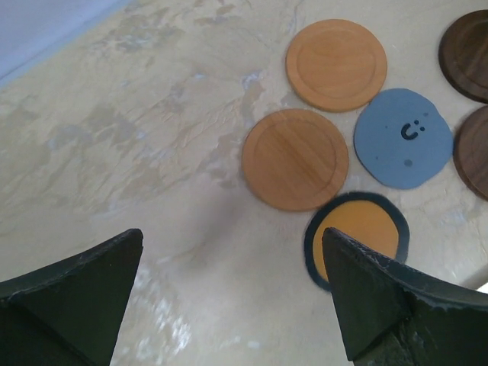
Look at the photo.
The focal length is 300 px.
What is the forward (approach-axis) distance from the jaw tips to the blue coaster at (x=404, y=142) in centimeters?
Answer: Approx. 11.7 centimeters.
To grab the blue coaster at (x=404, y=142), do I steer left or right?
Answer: Right.
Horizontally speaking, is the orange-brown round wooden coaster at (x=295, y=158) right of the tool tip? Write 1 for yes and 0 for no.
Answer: 1
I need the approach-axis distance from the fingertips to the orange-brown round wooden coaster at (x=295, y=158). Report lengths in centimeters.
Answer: Approx. 10.6 centimeters.
